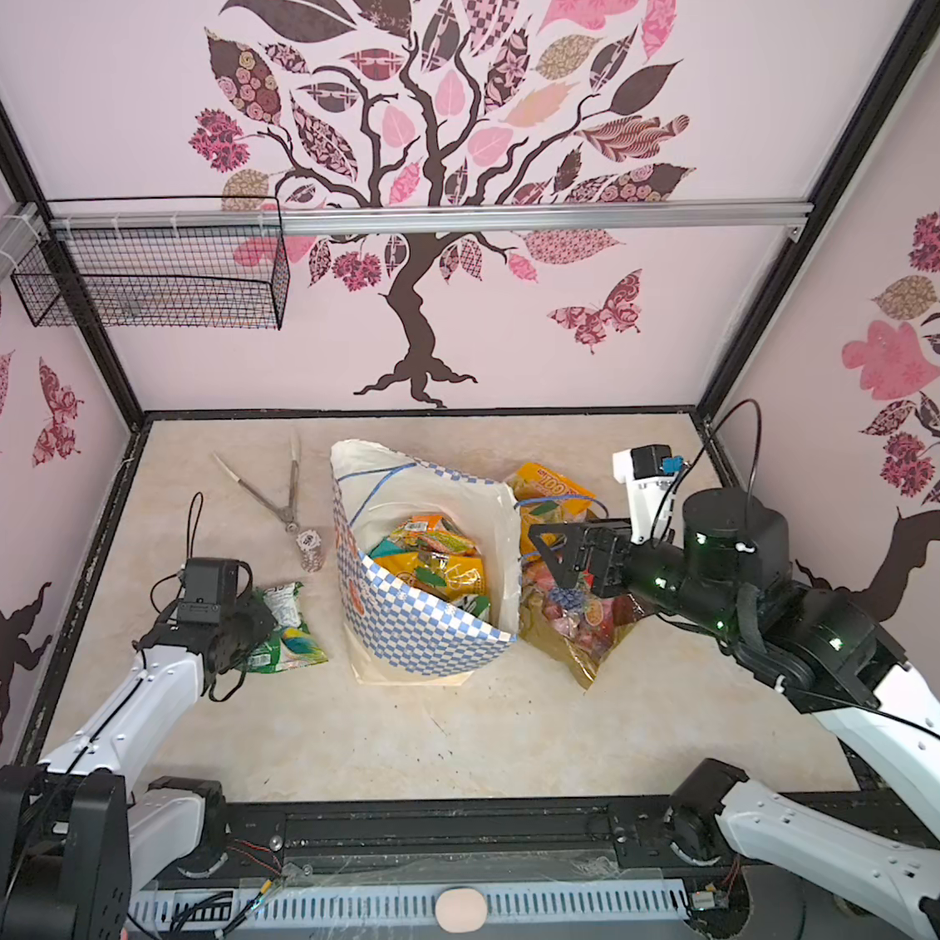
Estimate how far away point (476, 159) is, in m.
0.89
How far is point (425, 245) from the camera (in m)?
1.01
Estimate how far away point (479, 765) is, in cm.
82.2
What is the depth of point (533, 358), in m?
1.20
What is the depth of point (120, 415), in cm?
123.1
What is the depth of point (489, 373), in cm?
122.7
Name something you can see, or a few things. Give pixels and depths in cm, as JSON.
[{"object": "black wire basket", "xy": [137, 279], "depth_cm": 124.1}, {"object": "metal tongs", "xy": [290, 522], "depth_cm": 106.1}]
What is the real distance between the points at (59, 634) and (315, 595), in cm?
43.2
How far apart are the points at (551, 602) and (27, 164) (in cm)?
99.4
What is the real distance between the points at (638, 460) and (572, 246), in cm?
57.6
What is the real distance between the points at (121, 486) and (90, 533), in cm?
11.5
